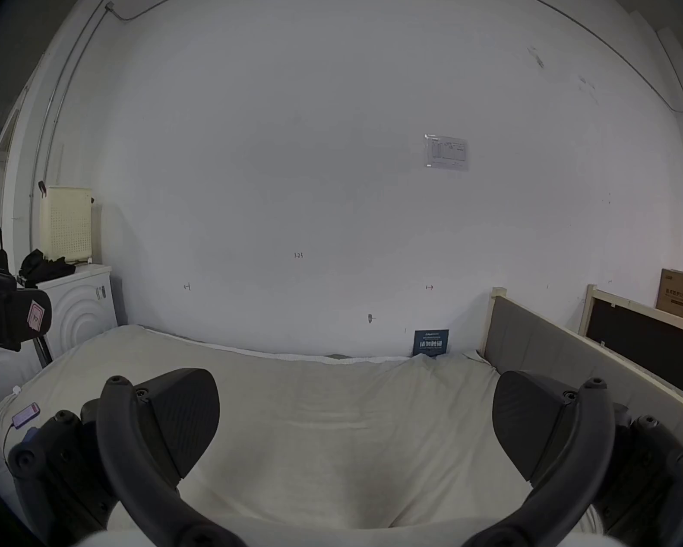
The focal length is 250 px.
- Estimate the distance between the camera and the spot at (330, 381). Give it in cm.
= 90.3
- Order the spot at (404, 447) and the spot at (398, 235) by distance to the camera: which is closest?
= spot at (404, 447)
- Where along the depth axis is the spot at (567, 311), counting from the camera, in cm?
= 107.4
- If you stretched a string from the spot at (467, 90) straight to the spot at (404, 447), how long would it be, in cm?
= 153.8
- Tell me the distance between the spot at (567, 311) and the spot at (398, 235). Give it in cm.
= 121.3
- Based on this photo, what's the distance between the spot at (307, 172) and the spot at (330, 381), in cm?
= 89.8
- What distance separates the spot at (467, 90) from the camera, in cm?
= 91.0
